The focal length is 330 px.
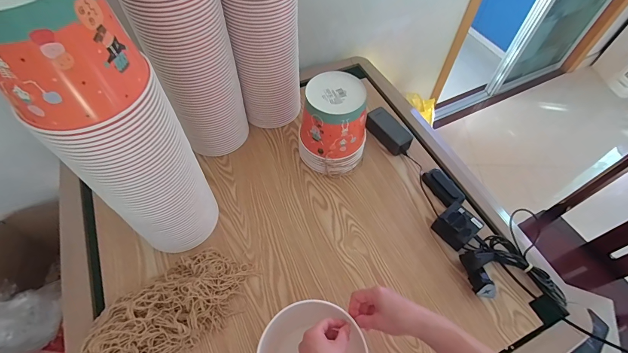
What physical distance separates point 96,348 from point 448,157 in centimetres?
84.6

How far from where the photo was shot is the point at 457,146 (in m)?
1.981

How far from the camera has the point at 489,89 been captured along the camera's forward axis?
210.6 centimetres

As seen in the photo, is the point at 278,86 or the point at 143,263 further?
the point at 278,86

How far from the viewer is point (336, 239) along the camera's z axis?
2.357 ft

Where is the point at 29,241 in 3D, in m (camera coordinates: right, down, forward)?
(-0.896, 0.205, 1.029)

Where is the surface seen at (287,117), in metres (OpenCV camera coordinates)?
(-0.073, -0.160, 0.881)

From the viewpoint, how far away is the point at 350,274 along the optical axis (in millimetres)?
678

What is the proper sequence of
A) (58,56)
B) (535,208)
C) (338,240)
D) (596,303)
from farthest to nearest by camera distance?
(535,208) > (596,303) > (338,240) > (58,56)

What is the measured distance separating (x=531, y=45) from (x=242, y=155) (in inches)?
77.97

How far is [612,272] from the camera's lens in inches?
40.30

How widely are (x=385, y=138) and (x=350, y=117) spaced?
0.209m

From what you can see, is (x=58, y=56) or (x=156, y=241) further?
(x=156, y=241)

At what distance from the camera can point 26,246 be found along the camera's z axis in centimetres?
101.4

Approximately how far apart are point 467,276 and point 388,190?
0.822ft

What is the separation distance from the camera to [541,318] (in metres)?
0.634

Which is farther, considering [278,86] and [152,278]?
[278,86]

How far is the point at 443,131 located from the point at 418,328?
5.580 ft

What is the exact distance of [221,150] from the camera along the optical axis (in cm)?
82.8

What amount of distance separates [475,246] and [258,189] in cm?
50.0

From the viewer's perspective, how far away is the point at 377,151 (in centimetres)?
85.0

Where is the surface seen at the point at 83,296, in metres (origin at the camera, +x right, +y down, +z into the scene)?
(-0.455, 0.238, 0.645)

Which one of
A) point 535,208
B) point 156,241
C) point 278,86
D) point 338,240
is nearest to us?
point 156,241
